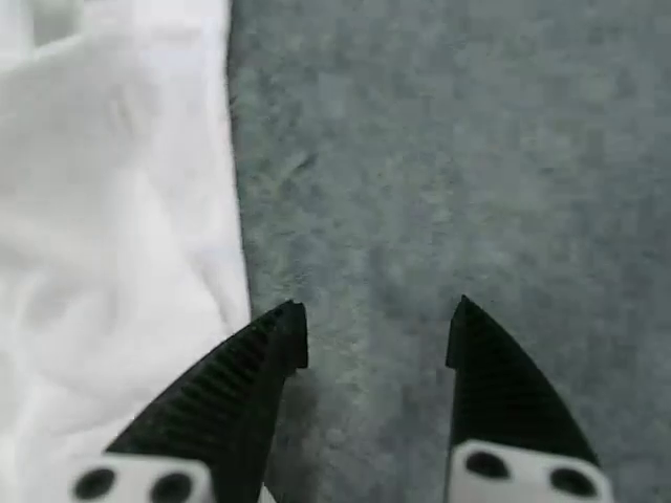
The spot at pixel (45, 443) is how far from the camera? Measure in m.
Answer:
Its depth is about 0.174 meters.
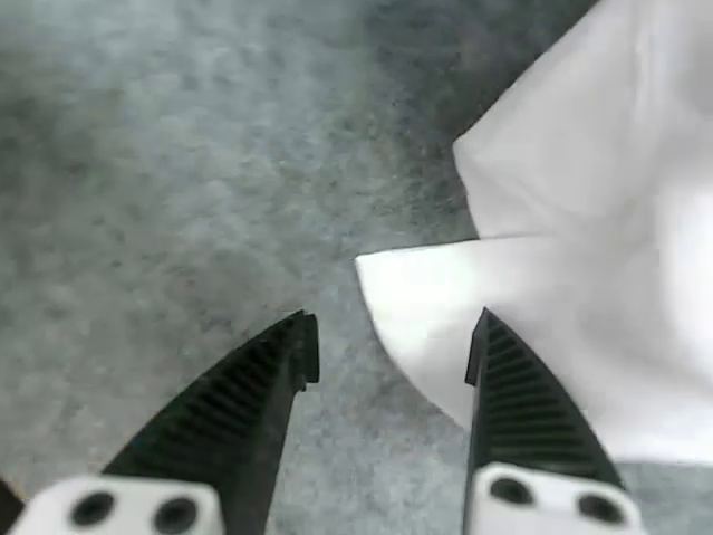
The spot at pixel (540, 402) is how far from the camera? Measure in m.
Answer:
Its depth is about 0.099 meters.
